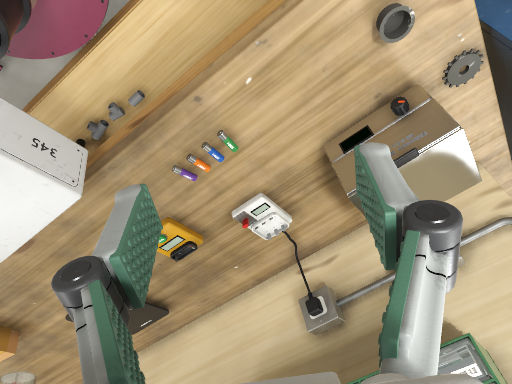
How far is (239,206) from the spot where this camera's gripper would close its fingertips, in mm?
646

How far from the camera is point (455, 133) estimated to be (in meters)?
0.565

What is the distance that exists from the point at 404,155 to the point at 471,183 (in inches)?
7.32

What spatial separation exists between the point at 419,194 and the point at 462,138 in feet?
0.409

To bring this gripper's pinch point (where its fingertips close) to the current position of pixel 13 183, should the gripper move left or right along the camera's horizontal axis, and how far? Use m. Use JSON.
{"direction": "left", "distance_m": 0.297}

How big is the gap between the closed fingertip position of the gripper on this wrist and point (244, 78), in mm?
466

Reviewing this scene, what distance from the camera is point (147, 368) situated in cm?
117.3

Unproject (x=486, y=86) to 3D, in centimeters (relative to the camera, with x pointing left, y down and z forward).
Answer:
(-43.5, -19.9, 70.6)

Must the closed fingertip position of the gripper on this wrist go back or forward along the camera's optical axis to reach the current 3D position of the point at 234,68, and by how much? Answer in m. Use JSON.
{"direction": "forward", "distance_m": 0.413}

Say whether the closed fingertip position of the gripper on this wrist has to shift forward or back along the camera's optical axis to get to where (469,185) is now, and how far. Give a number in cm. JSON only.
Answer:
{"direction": "forward", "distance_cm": 51.4}

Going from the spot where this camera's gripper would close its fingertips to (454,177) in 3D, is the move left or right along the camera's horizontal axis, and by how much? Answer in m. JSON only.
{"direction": "right", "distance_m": 0.343}

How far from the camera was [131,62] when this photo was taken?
1.225 meters

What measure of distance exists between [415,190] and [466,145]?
0.107m

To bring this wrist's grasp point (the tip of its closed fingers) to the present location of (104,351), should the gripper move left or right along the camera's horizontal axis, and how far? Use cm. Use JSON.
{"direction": "left", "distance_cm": 3.5}

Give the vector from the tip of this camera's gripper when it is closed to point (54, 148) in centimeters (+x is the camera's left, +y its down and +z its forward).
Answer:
(27.1, -6.1, 34.7)

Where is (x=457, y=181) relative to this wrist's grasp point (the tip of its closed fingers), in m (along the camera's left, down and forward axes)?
(-0.354, -0.021, 0.498)

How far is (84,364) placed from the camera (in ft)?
0.311

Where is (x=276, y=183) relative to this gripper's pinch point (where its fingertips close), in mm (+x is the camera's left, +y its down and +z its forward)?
(-44, -20, 622)

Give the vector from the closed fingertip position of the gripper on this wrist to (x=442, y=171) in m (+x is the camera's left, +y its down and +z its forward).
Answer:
(-0.313, -0.037, 0.468)

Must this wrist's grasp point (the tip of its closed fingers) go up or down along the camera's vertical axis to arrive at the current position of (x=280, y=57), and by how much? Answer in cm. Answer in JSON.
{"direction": "up", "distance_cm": 20.9}
